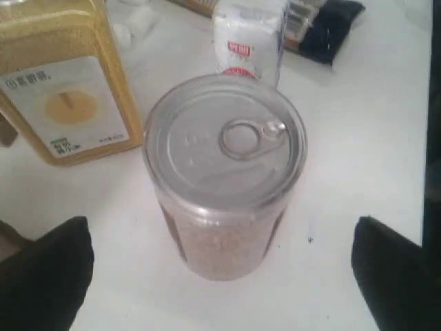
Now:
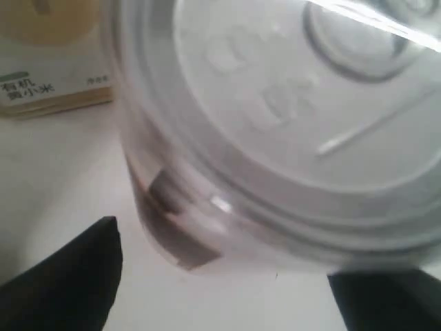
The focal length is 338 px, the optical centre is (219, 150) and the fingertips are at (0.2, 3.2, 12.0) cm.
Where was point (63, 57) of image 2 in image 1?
[84, 128]
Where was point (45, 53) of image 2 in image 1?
[74, 127]
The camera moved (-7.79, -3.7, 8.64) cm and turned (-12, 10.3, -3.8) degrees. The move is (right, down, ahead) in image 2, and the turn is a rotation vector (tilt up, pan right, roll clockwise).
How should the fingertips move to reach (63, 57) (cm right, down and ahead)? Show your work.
In image 1: (84, 128)
Lens distortion: small
With the camera's turn undone = (84, 128) rotated by (12, -10.3, 3.8) degrees = (4, 36)
Disparity in x = 4 − 63 = -59 px
Pixels from centre = 4 − 219 = -215 px
Depth = (focal length × move right − pixels from centre × move ahead) / disparity = (338 × (-7.79) − (-215) × 8.64) / (-59) = (-2633.02 − (-1857.6)) / (-59) = -775.42 / (-59) = 13.1 cm
Right of the camera = (x − centre x) × depth / focal length = (63 − 219) × 13.1 / 338 = -6.0 cm
Down from the camera = (y − centre y) × depth / focal length = (57 − 150) × 13.1 / 338 = -3.6 cm
From the fingertips = (right, down, depth) − fingertips = (-6.0, -3.6, 13.1) − (0.2, 3.2, 12.0) = (-6.2, -6.8, 1.1) cm
If I closed now, would that point be between the fingertips? no
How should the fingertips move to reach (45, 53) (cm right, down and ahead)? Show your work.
In image 1: (74, 127)
Lens distortion: small
With the camera's turn undone = (74, 127) rotated by (12, -10.3, 3.8) degrees = (-9, 34)
Disparity in x = -9 − 45 = -54 px
Pixels from centre = -9 − 219 = -228 px
Depth = (focal length × move right − pixels from centre × move ahead) / disparity = (338 × (-7.79) − (-228) × 8.64) / (-54) = (-2633.02 − (-1969.92)) / (-54) = -663.1 / (-54) = 12.3 cm
Right of the camera = (x − centre x) × depth / focal length = (45 − 219) × 12.3 / 338 = -6.3 cm
Down from the camera = (y − centre y) × depth / focal length = (53 − 150) × 12.3 / 338 = -3.5 cm
From the fingertips = (right, down, depth) − fingertips = (-6.3, -3.5, 12.3) − (0.2, 3.2, 12.0) = (-6.5, -6.7, 0.3) cm
If I closed now, would that point be between the fingertips? no
